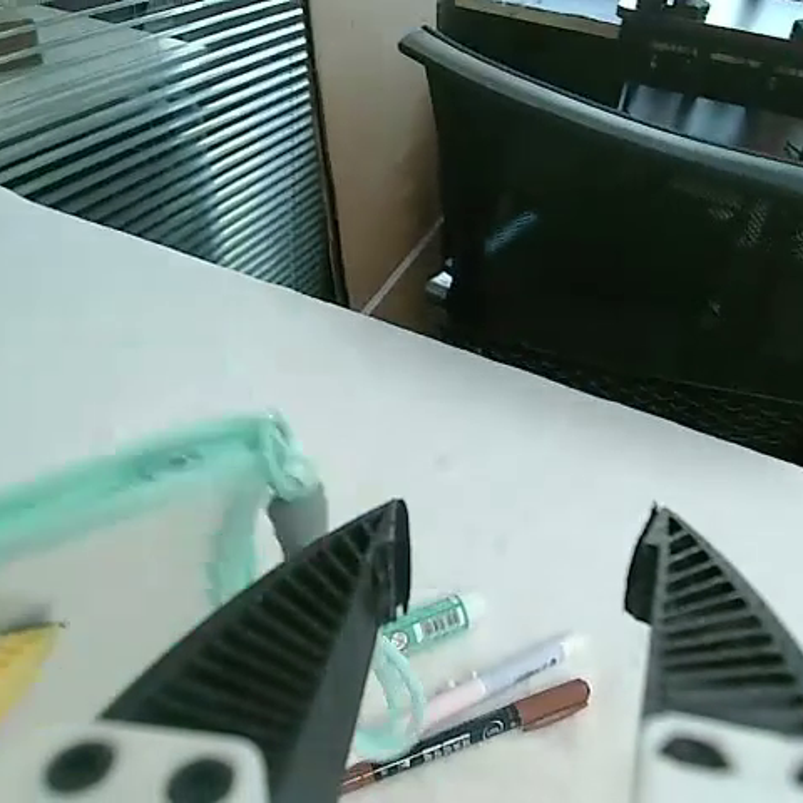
Question: Please work out how wide the green-and-white glue stick at pixel (445, 618) is. (in centimeters) Leave out the unit.
Answer: 2.1

